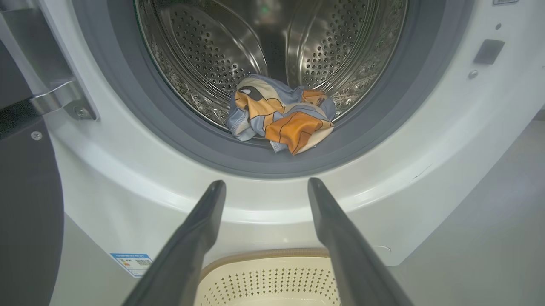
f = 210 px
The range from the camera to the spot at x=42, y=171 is 142 mm.
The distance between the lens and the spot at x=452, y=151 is 226 mm.
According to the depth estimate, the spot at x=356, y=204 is 284 mm from the camera.
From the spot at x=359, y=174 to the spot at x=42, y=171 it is 304 mm.
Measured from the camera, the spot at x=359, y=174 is 263 mm away.
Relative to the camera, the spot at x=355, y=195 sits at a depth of 282 mm.
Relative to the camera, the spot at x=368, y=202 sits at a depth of 278 mm.
